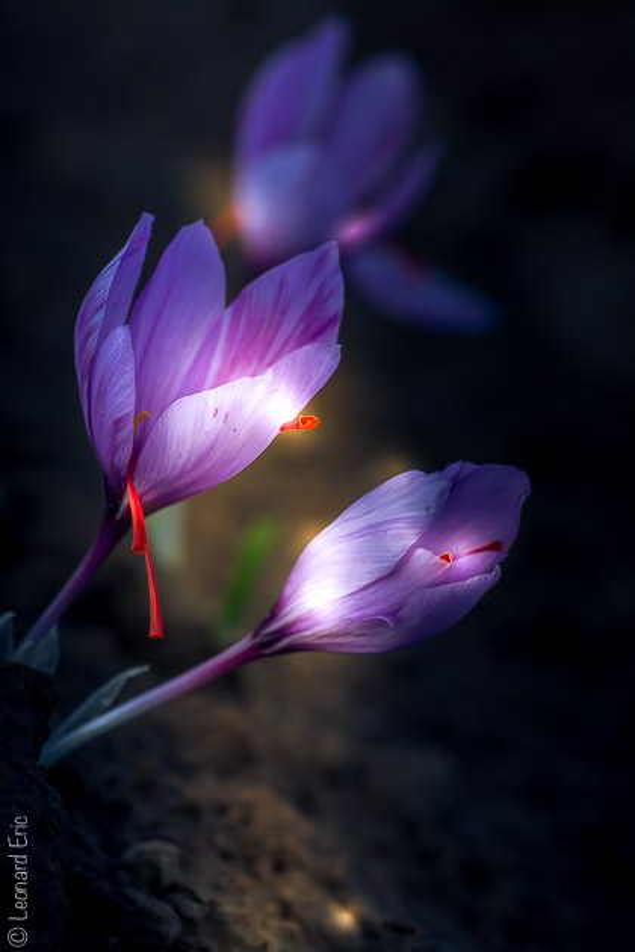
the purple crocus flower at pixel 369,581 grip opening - 0.018 m
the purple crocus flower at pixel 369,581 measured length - 0.069 m
